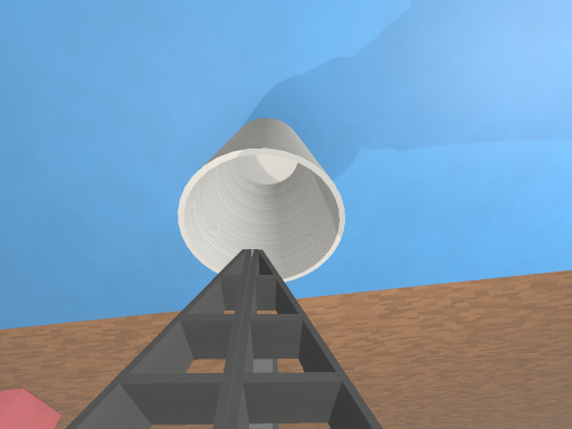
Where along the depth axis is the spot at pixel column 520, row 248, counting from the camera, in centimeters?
~30.6 cm
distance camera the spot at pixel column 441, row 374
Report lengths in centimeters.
~177.9 cm
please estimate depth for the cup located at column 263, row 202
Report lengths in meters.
~0.221 m
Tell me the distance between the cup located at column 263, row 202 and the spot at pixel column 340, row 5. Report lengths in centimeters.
~14.8 cm
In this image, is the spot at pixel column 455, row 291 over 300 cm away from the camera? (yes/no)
no
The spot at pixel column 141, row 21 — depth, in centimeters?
~17.6 cm
